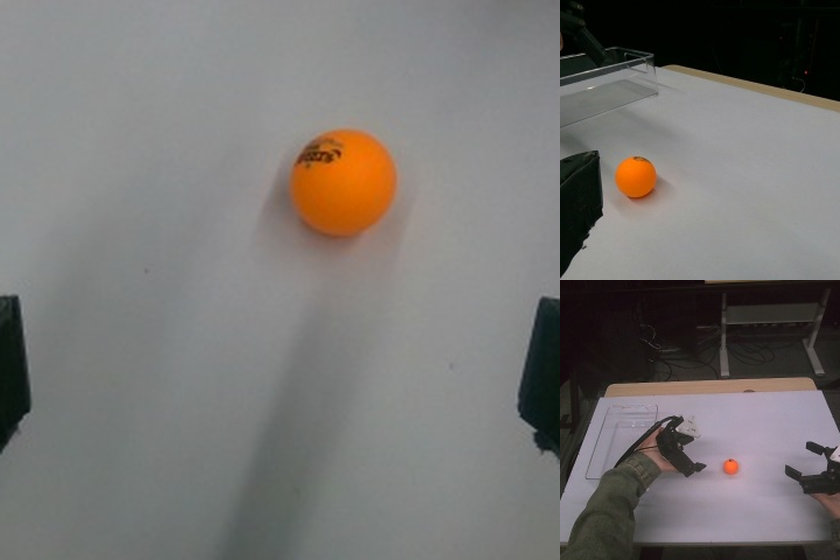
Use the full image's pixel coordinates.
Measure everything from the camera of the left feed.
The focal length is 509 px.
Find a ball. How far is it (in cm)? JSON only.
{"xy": [341, 183], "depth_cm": 18.1}
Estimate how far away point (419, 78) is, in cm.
23.5
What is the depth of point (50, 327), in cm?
21.5
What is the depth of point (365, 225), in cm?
19.1
